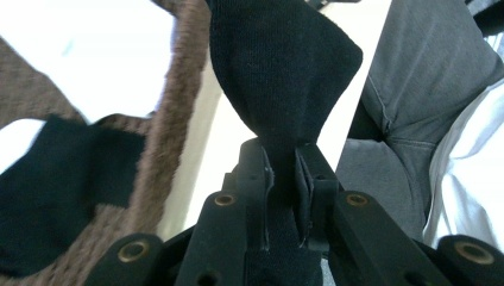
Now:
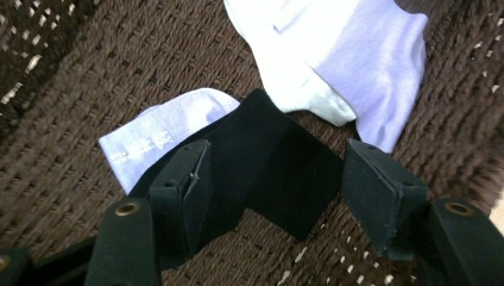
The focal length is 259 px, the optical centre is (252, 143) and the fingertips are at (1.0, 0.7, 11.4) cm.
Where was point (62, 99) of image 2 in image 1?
out of view
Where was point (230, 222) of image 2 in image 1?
[81, 220]
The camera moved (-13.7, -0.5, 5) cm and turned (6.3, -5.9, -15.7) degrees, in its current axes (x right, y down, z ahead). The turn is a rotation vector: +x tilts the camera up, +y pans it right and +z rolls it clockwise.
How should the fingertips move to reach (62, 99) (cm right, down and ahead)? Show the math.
In image 1: out of view, so can't triangulate
Estimated depth ~ 20.0 cm
Right of the camera = (x - centre x) * depth / focal length = (62 - 252) * 20.0 / 259 = -14.7 cm
Down from the camera = (y - centre y) * depth / focal length = (99 - 143) * 20.0 / 259 = -3.4 cm
Offset = (right, down, depth) - fingertips = (-14.7, -3.4, 20.0) - (1.0, 0.7, 11.4) = (-15.7, -4.1, 8.6) cm
Between the fingers? no
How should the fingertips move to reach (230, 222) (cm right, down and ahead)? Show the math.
In image 1: (81, 220)
Lens distortion: small
With the camera's turn undone = (81, 220) rotated by (-6.3, 5.9, 15.7) degrees = (95, 201)
Parallax in x = 95 - 230 = -135 px
Pixels from centre = 95 - 252 = -157 px
Depth = (focal length * move right - pixels from centre * move ahead) / parallax = (259 * (-13.7) - (-157) * 5) / (-135) = (-3548.3 - (-785)) / (-135) = -2763.3 / (-135) = 20.5 cm
Right of the camera = (x - centre x) * depth / focal length = (230 - 252) * 20.5 / 259 = -1.7 cm
Down from the camera = (y - centre y) * depth / focal length = (222 - 143) * 20.5 / 259 = 6.3 cm
Offset = (right, down, depth) - fingertips = (-1.7, 6.3, 20.5) - (1.0, 0.7, 11.4) = (-2.7, 5.6, 9.1) cm
Between the fingers? no
